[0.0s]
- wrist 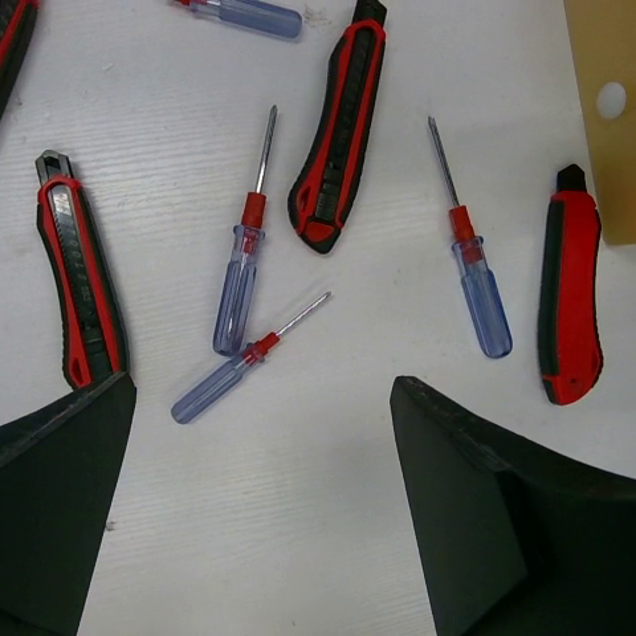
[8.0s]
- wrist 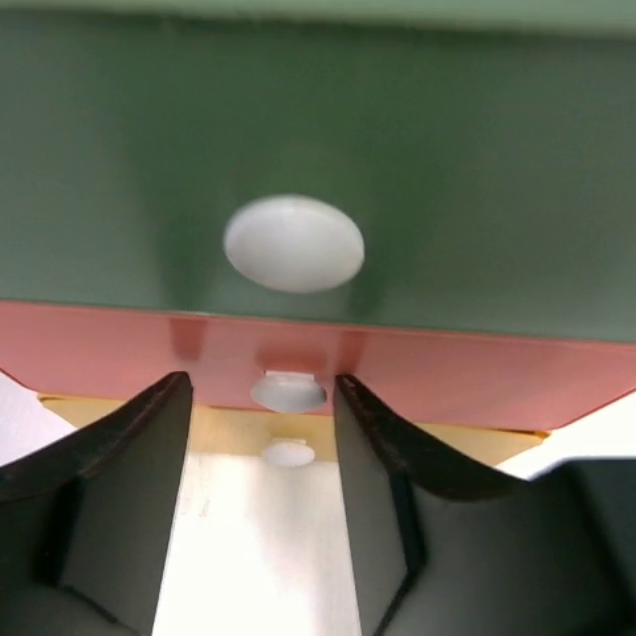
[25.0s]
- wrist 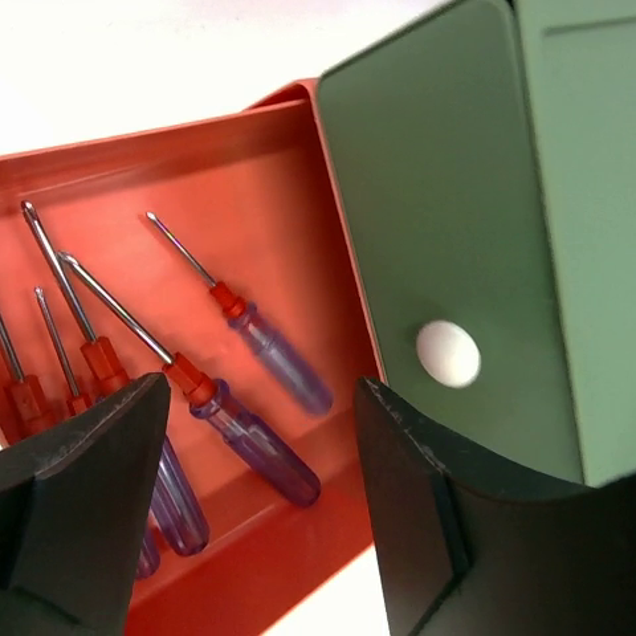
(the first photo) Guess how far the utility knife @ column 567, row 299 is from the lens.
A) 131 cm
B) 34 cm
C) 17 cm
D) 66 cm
B
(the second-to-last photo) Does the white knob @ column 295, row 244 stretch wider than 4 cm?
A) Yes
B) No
B
